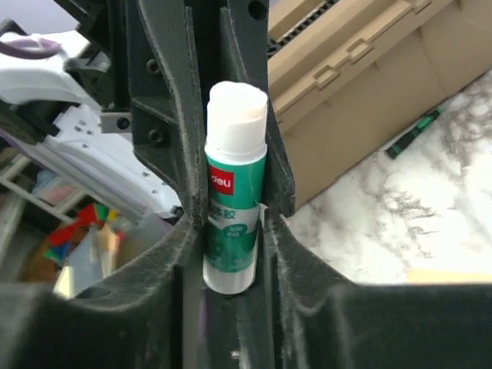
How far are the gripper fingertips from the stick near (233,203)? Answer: 0.028 m.
